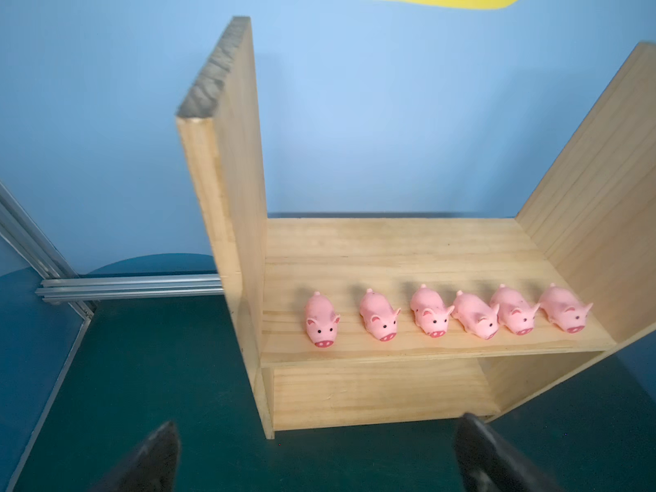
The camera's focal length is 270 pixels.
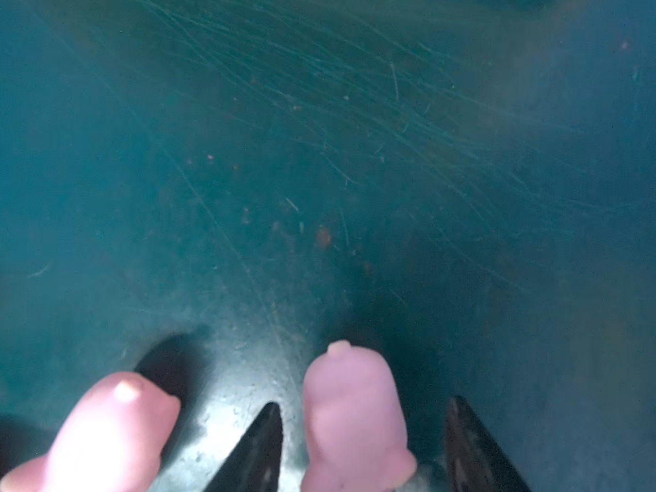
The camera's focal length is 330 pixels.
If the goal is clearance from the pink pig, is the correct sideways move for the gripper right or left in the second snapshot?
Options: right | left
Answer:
right
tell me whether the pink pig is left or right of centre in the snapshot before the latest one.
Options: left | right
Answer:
right
